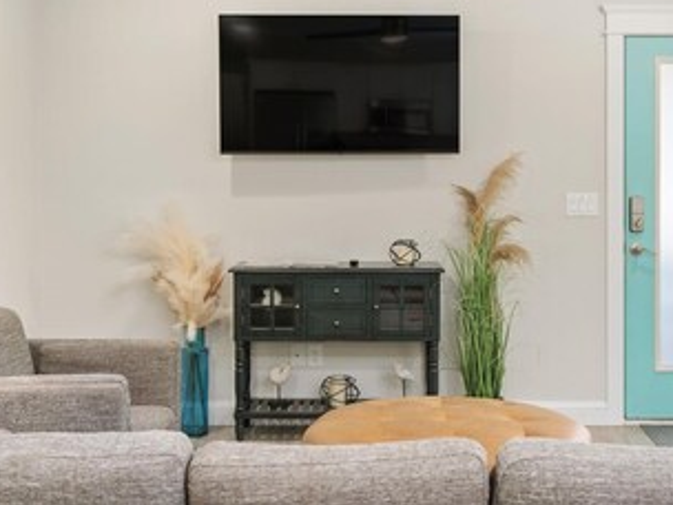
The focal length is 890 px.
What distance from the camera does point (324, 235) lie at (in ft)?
15.8

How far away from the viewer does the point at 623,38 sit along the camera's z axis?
4684 millimetres

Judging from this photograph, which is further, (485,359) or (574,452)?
(485,359)

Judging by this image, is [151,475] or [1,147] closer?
[151,475]

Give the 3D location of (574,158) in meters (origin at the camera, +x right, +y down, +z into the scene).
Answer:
(1.29, -0.51, 4.76)

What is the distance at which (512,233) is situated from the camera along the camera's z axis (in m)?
4.78

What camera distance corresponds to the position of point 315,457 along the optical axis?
5.28 feet

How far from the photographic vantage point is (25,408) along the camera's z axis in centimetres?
274

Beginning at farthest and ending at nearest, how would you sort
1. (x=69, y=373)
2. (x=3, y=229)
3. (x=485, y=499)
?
1. (x=3, y=229)
2. (x=69, y=373)
3. (x=485, y=499)

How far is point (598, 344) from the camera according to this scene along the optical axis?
4.82 meters

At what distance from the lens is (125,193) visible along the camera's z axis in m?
4.83

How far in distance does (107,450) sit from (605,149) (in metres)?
3.75

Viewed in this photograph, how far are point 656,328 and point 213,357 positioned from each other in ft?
7.88

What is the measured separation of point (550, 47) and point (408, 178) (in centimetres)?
105

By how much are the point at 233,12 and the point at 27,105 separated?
3.90 feet

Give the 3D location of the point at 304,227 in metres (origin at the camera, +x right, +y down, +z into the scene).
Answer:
(-0.17, -0.14, 4.81)

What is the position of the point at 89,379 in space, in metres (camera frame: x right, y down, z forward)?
(-0.79, 0.40, 2.91)

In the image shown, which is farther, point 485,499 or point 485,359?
point 485,359

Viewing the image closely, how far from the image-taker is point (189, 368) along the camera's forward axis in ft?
15.4

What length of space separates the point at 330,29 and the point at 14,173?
1.77 meters

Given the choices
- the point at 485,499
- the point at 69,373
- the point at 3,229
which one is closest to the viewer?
the point at 485,499

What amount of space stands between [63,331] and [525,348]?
250 centimetres

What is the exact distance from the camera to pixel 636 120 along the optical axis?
15.5 ft
